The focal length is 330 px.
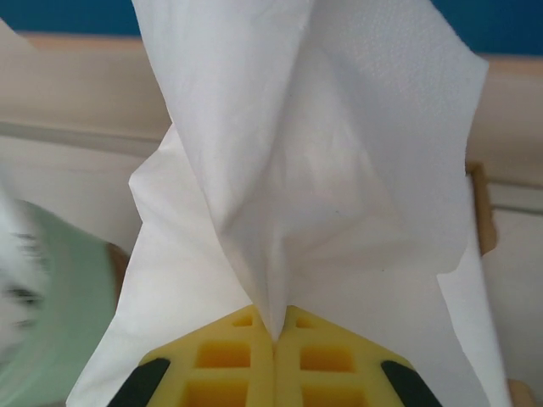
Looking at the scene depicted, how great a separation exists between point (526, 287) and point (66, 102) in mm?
457

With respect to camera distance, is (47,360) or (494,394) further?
(494,394)

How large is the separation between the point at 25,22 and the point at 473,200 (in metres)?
0.366

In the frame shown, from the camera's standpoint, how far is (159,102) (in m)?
0.313

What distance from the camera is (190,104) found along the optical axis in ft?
0.345

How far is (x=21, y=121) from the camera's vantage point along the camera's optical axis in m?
0.401

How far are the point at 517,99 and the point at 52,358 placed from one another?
0.304 metres

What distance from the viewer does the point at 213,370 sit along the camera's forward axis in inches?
2.37

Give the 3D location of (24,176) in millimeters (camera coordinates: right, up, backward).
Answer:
(-275, 30, -369)

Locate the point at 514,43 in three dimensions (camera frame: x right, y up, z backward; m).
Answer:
(0.135, 0.088, -0.183)

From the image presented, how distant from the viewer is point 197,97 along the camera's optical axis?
4.11 inches

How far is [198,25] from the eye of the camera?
0.108 metres

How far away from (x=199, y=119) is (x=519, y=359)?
27.7 centimetres

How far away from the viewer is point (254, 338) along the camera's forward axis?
72 millimetres

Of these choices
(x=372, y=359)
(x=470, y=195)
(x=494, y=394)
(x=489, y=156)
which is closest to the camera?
(x=372, y=359)

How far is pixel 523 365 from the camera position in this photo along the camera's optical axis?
0.769ft

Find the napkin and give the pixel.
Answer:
[322, 170]

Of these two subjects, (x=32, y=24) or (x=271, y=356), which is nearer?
(x=271, y=356)
